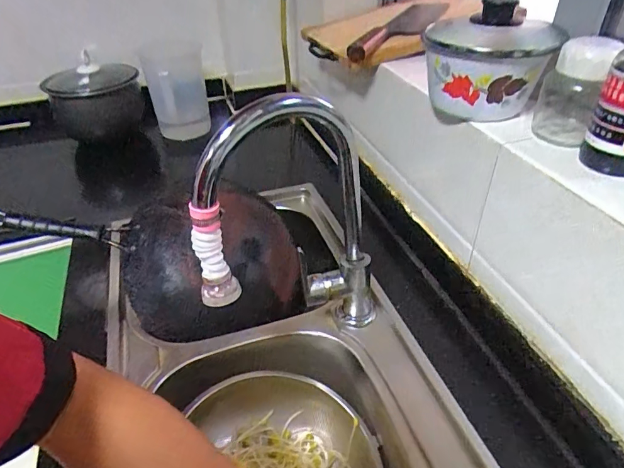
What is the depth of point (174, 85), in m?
1.059
